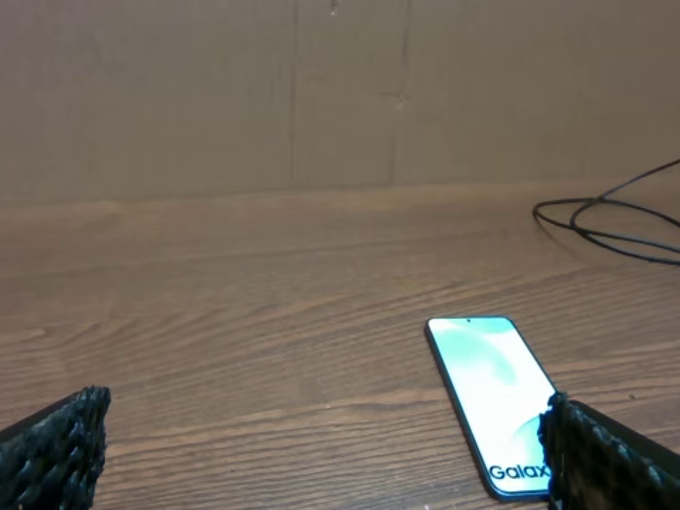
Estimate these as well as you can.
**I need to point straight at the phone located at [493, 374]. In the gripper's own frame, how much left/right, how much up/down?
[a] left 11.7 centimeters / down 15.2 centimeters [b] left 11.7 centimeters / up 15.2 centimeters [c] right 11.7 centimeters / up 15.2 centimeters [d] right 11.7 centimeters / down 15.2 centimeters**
[d] right 11.7 centimeters / down 15.2 centimeters

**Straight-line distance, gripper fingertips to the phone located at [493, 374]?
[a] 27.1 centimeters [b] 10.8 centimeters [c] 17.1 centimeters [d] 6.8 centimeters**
[a] 27.1 centimeters

